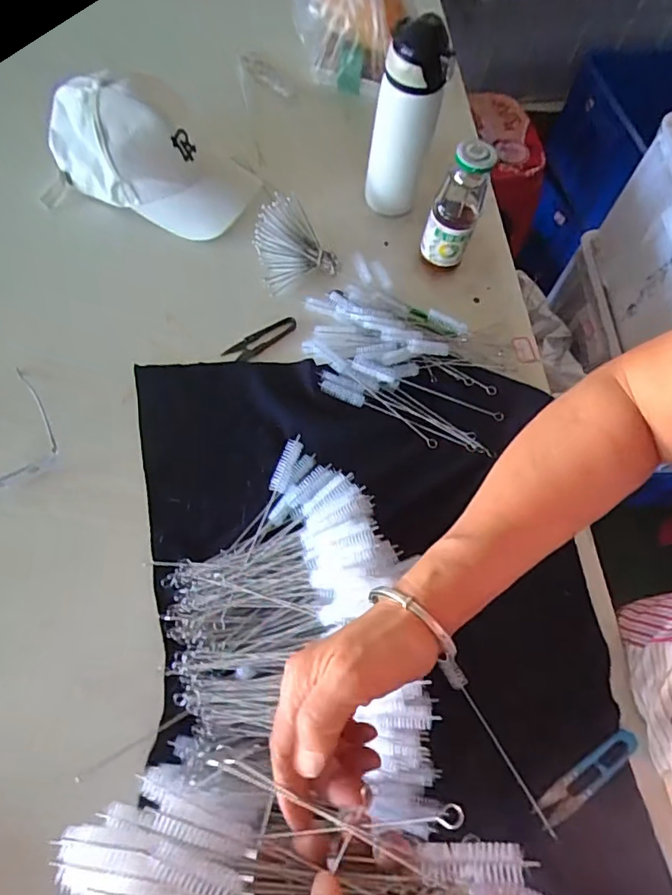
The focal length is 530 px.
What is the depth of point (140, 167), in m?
0.643
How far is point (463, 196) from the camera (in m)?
0.621
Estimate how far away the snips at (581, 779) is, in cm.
48.6
